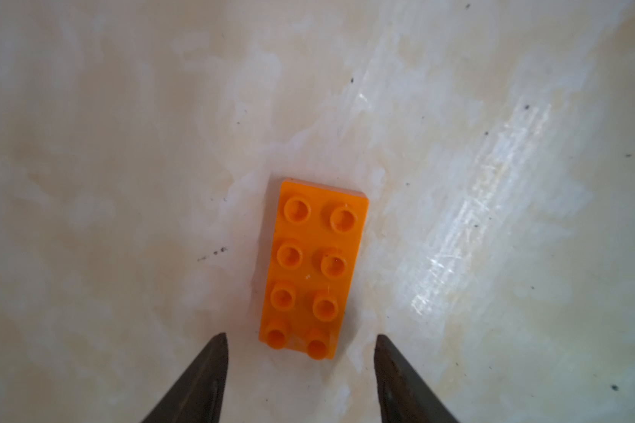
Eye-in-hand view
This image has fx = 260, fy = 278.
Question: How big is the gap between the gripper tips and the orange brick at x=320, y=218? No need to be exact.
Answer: 2 inches

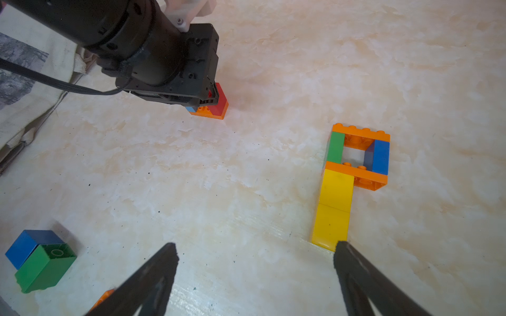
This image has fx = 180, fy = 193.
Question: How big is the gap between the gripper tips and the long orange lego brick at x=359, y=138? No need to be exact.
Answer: 8 inches

